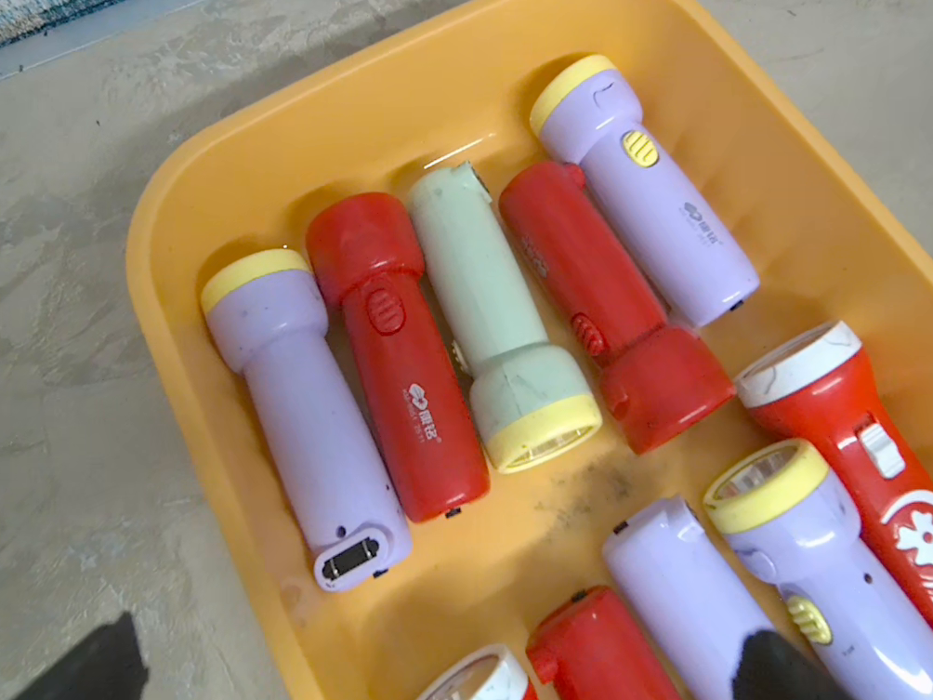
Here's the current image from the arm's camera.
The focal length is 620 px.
Q: Length of the lilac flashlight at [259, 297]?
A: It comes to about 11.9 cm.
Q: Please work out how wide the lilac flashlight at [259, 297] is.
A: roughly 3.5 cm
Q: Can you estimate how far the red flashlight at [662, 383] is from the lilac flashlight at [259, 297]?
A: Somewhere around 15.3 cm.
